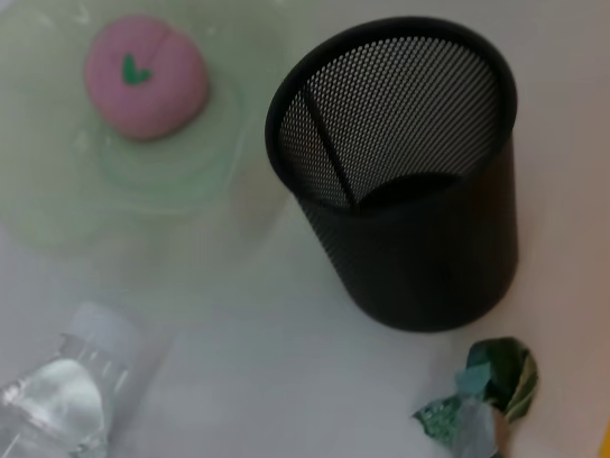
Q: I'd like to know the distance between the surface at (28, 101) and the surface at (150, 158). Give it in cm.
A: About 8.3 centimetres, straight-line.
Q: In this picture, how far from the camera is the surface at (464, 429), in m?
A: That's 0.239 metres.
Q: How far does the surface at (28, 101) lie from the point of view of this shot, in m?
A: Somewhere near 0.394 metres.
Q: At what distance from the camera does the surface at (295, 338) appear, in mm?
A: Approximately 302 millimetres.
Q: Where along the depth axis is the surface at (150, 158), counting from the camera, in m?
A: About 0.377 metres from the camera.
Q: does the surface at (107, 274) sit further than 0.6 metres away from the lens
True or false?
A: false
